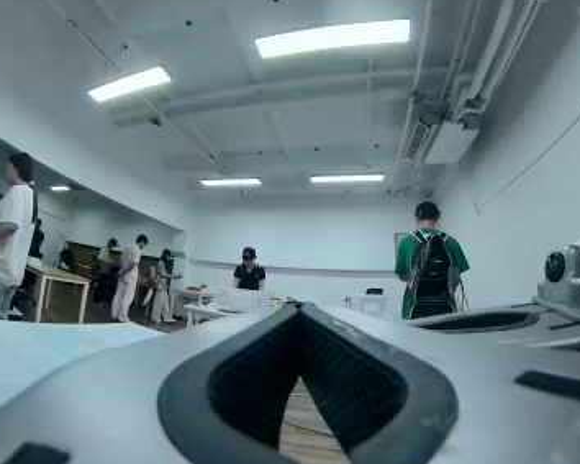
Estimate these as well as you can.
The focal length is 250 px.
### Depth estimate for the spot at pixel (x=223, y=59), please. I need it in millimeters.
It's about 2465 mm away.

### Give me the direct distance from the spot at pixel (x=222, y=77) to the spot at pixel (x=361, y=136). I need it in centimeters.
About 228.8 cm.

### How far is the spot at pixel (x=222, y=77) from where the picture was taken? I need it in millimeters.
It's 2746 mm away.

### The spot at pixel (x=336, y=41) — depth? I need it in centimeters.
Around 143.9 cm.

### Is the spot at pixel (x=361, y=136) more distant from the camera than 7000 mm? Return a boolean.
false

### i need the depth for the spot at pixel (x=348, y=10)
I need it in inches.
Around 69.5 in.

